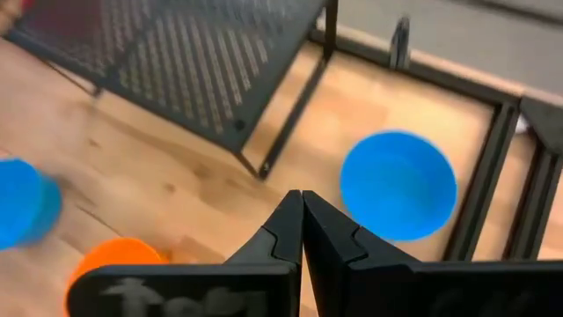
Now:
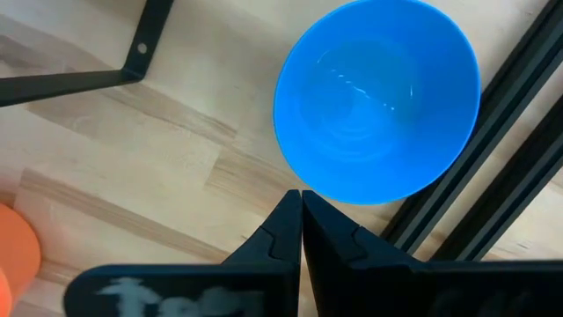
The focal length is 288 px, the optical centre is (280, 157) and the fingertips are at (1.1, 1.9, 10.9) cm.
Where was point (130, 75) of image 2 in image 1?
[259, 178]
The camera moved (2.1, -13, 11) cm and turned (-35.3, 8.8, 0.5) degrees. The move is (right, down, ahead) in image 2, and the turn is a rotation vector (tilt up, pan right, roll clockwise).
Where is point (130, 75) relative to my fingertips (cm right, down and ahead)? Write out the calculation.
In image 1: (259, 178)
Lens distortion: small
Corrected for the turn = (259, 178) rotated by (35.3, -8.8, -0.5) degrees = (204, -19)
Disparity in y = -19 - 75 = -94 px
Pixels from centre = -19 - 157 = -176 px
Depth = (focal length * move down - pixels from centre * move ahead) / disparity = (288 * (-13) - (-176) * 11) / (-94) = (-3744 - (-1936)) / (-94) = -1808 / (-94) = 19.2 cm
Right of the camera = (x - centre x) * depth / focal length = (130 - 280) * 19.2 / 288 = -10.0 cm
Down from the camera = (y - centre y) * depth / focal length = (75 - 157) * 19.2 / 288 = -5.5 cm
Offset = (right, down, depth) - fingertips = (-10.0, -5.5, 19.2) - (1.1, 1.9, 10.9) = (-11.1, -7.4, 8.3) cm
If I closed now, would that point be between the fingertips? no
